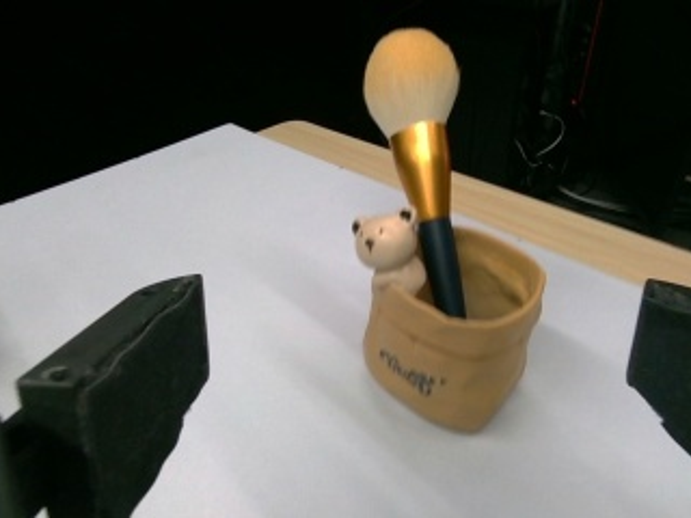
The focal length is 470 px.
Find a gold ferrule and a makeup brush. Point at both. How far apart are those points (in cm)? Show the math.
Gold ferrule: at (419, 141), depth ≈ 22.6 cm
Makeup brush: at (411, 70), depth ≈ 22.1 cm
Offset in the image plane ≈ 3.3 cm
Depth offset = 22.6 - 22.1 = 0.5 cm
Total distance = √(offset in the image plane² + depth offset²) = √(3.3² + 0.5²) = 3.3 cm
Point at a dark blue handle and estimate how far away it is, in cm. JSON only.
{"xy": [437, 232], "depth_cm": 22.6}
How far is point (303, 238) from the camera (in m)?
0.38
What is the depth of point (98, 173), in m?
0.49
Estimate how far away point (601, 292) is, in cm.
31.2
